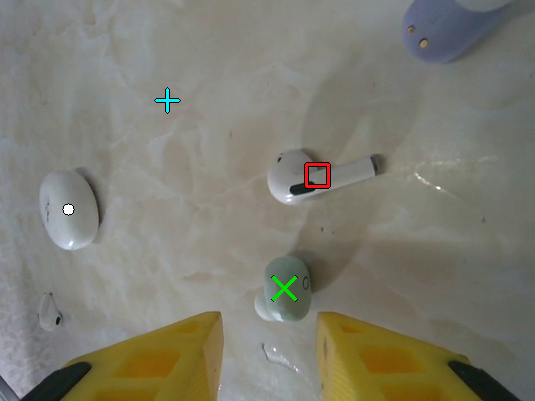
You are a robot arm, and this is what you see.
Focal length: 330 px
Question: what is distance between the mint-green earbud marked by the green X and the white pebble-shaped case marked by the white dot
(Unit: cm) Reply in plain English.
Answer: Close to 14.6 centimeters.

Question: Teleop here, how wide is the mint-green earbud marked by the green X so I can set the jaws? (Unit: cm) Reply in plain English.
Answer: It's about 1.5 centimeters across.

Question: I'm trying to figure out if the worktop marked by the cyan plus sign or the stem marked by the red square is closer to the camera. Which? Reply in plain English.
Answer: The stem is nearer.

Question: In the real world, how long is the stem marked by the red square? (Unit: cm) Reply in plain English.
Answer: It's 1.6 centimeters long.

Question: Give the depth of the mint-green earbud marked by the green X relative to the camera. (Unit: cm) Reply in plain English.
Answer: It's about 10.3 centimeters away.

